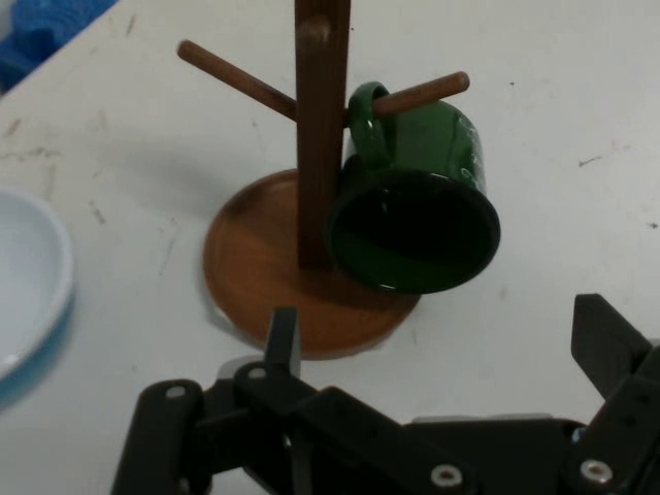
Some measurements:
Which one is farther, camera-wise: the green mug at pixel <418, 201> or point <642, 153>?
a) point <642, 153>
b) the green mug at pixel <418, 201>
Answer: a
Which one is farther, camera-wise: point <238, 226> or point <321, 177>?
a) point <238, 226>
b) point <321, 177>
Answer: a
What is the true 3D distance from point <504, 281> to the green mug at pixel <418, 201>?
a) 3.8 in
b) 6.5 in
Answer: a
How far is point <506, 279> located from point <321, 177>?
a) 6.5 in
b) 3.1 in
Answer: a
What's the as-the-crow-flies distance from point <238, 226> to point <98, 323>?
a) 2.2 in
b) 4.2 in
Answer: b
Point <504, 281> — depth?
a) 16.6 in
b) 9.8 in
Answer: a
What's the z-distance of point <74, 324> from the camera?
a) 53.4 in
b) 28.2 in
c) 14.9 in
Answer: c
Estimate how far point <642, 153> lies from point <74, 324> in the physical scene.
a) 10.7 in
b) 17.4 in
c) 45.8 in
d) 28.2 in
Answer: b
